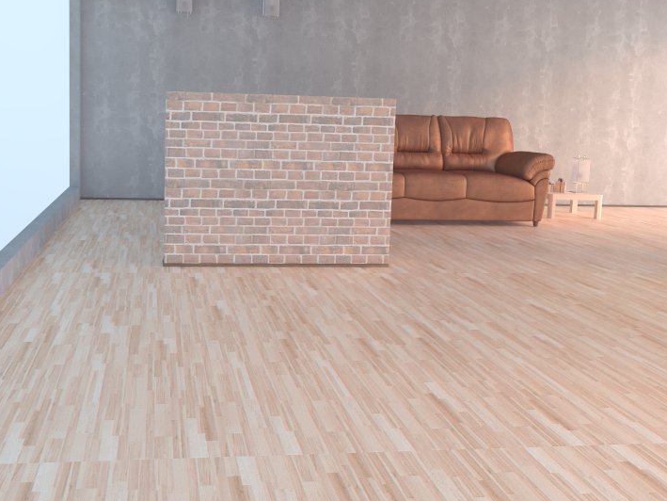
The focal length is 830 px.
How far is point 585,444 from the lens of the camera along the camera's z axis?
258cm

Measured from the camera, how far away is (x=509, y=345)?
3.64 metres

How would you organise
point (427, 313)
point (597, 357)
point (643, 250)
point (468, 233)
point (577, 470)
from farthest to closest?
point (468, 233)
point (643, 250)
point (427, 313)
point (597, 357)
point (577, 470)

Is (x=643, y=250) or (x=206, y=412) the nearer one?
(x=206, y=412)

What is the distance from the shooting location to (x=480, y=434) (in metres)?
2.61

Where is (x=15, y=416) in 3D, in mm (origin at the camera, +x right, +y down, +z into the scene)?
(-984, 514, 2548)

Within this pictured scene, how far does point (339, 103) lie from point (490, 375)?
7.87 feet

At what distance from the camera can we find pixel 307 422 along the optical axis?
2.63 meters

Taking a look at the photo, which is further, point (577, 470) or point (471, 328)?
point (471, 328)

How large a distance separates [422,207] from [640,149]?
3575 mm

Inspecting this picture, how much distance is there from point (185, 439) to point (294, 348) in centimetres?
103

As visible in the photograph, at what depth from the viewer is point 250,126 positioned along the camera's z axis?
501cm

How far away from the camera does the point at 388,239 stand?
17.4 feet

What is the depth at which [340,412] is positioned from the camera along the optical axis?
2.73 meters

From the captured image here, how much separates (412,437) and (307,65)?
6.59 meters

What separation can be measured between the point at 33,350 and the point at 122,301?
888 mm

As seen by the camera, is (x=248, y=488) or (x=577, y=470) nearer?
(x=248, y=488)

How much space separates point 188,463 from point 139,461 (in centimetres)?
13

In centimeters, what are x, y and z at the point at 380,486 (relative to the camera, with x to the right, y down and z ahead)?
(12, 61, 222)

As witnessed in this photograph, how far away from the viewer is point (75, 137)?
26.9ft

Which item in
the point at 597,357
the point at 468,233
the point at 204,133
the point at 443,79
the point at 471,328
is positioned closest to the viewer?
the point at 597,357

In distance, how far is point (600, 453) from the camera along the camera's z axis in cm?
252

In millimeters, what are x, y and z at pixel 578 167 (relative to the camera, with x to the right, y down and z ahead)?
(2422, -831, 8432)
